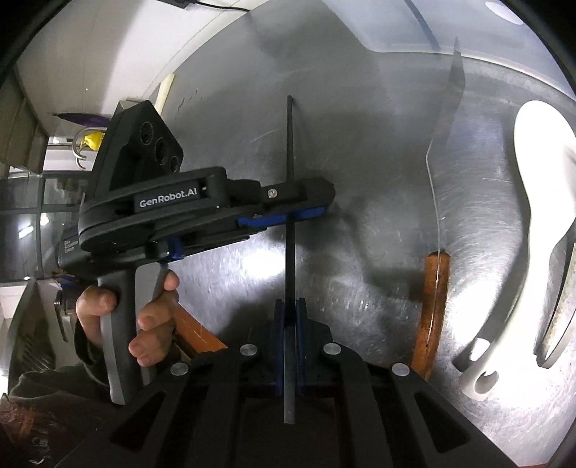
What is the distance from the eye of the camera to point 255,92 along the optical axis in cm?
28.4

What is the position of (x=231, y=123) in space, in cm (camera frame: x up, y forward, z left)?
(19.3, 31.3, 9.3)

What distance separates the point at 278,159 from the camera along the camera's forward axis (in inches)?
10.20

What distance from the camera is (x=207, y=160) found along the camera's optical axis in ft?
1.168

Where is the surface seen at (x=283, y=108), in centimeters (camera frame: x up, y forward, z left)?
(17.6, 25.2, 0.8)

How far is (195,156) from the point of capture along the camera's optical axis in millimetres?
383

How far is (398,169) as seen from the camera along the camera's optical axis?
0.584 ft

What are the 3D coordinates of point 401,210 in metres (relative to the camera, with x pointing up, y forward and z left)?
(0.029, 0.177, -0.099)

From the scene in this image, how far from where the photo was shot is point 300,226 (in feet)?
0.789

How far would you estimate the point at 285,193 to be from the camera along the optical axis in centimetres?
12.2

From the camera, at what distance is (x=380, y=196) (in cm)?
18.8

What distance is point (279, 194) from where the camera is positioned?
4.80 inches
